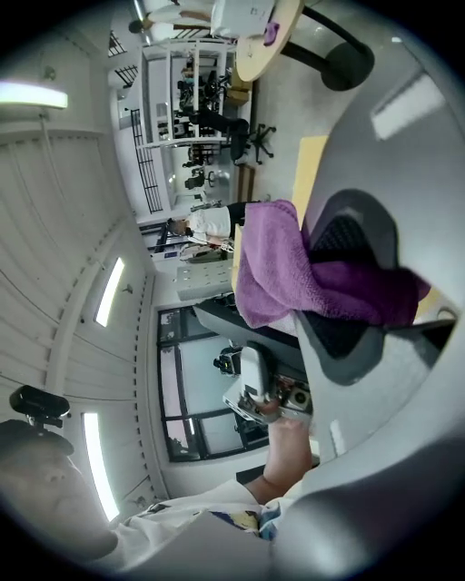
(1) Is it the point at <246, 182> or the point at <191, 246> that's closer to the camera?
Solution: The point at <246, 182>, it seems.
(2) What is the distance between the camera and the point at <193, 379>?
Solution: Looks like 8.3 feet.
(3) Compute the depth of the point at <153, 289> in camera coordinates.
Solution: 11.8 feet or so.
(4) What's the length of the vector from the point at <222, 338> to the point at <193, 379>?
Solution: About 3.7 feet, straight-line.
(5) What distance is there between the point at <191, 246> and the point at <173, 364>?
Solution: Straight line: 11.6 feet.
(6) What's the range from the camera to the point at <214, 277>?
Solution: Around 11.0 feet.
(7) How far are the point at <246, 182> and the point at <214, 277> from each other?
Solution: About 7.2 feet apart.
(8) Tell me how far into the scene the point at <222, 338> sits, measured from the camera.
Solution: 10.4 feet, roughly.
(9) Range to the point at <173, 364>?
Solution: It's about 8.9 feet away.
